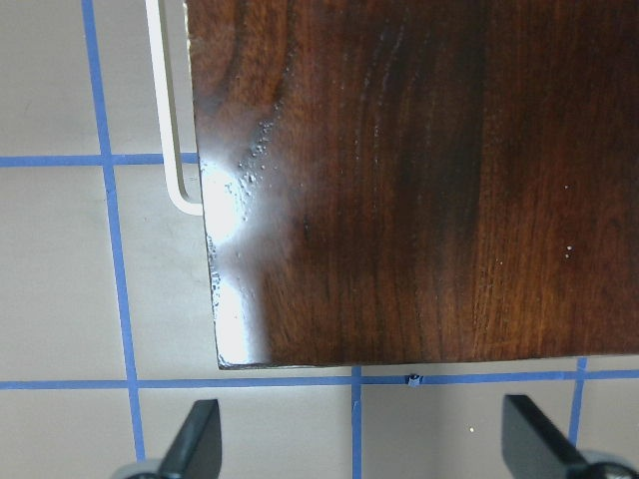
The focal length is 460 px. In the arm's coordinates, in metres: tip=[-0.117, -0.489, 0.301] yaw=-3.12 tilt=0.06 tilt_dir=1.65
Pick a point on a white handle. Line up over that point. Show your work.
White handle: pixel (156, 15)
Going straight down, the gripper lands at: (345, 315)
Error right in the image ~ -0.105 m
Error up in the image ~ 0.169 m
Image right, in the arm's axes = (cos(yaw), sin(yaw)) = (cos(-3.12), sin(-3.12)) = (-1.000, -0.022)
Image up, in the arm's axes = (-sin(yaw), cos(yaw)) = (0.022, -1.000)
Move = error right * image right + error up * image up = -0.105 * (-1.000, -0.022) + 0.169 * (0.022, -1.000) = (0.109, -0.167) m
Goal = tip + move = (-0.117, -0.489) + (0.109, -0.167) = (-0.008, -0.656) m
Distance to move = sqrt(0.109**2 + (-0.167)**2) = 0.199 m
Lined up to begin with (within 0.02 m)? 0.199 >= 0.02, so no
